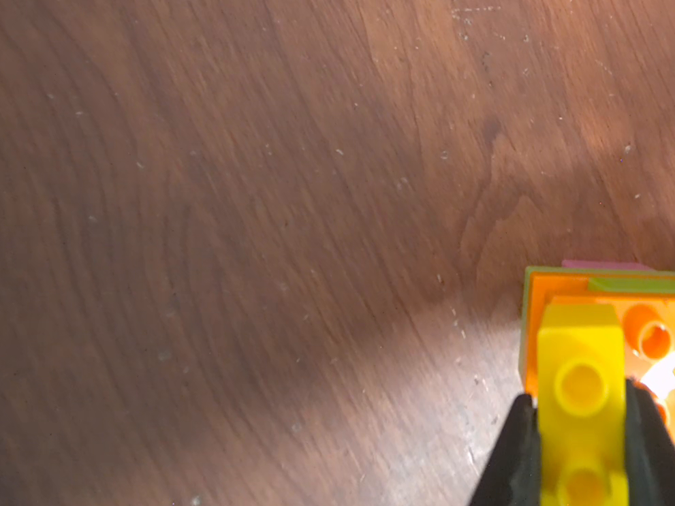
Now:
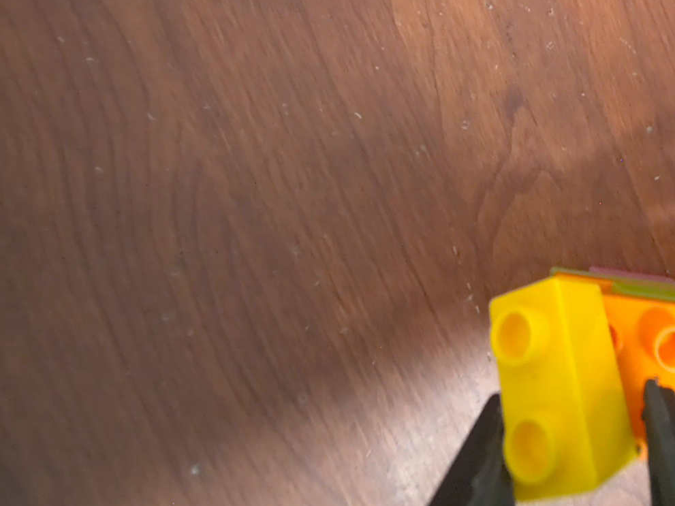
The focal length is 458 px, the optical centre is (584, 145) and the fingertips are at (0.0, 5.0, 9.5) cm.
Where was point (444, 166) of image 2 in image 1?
[426, 197]
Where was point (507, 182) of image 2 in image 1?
[488, 208]
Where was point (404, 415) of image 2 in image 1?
[395, 440]
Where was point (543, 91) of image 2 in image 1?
[520, 117]
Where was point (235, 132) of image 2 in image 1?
[221, 176]
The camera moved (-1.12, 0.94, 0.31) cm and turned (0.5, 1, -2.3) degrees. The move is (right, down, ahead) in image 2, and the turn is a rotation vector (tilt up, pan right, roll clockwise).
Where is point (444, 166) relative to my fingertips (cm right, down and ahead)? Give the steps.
Match in image 1: (426, 197)
Lens distortion: small
Corrected for the turn = (426, 197) rotated by (-0.5, -1, 2.3) degrees = (415, 195)
Shift in x = 415 - 444 = -29 px
Pixels from centre = 415 - 584 = -169 px
Depth = (focal length · move right - pixels from centre · move ahead) / shift = (458 · (-1.12) - (-169) · 0.31) / (-29) = (-512.96 - (-52.39)) / (-29) = -460.57 / (-29) = 15.9 cm
Right of the camera = (x - centre x) · depth / focal length = (444 - 584) · 15.9 / 458 = -4.9 cm
Down from the camera = (y - centre y) · depth / focal length = (166 - 145) · 15.9 / 458 = 0.7 cm
Offset = (right, down, depth) - fingertips = (-4.9, 0.7, 15.9) - (0.0, 5.0, 9.5) = (-4.9, -4.3, 6.4) cm
Between the fingers? no
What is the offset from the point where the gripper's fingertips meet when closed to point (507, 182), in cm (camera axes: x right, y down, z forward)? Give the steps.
Match in image 1: (488, 208)
Lens distortion: small
Corrected for the turn = (488, 208) rotated by (-0.5, -1, 2.3) degrees = (477, 208)
Shift in x = 477 - 507 = -30 px
Pixels from centre = 477 - 584 = -107 px
Depth = (focal length · move right - pixels from centre · move ahead) / shift = (458 · (-1.12) - (-107) · 0.31) / (-30) = (-512.96 - (-33.17)) / (-30) = -479.79 / (-30) = 16.0 cm
Right of the camera = (x - centre x) · depth / focal length = (507 - 584) · 16.0 / 458 = -2.7 cm
Down from the camera = (y - centre y) · depth / focal length = (182 - 145) · 16.0 / 458 = 1.3 cm
Offset = (right, down, depth) - fingertips = (-2.7, 1.3, 16.0) - (0.0, 5.0, 9.5) = (-2.7, -3.7, 6.5) cm
Between the fingers? no
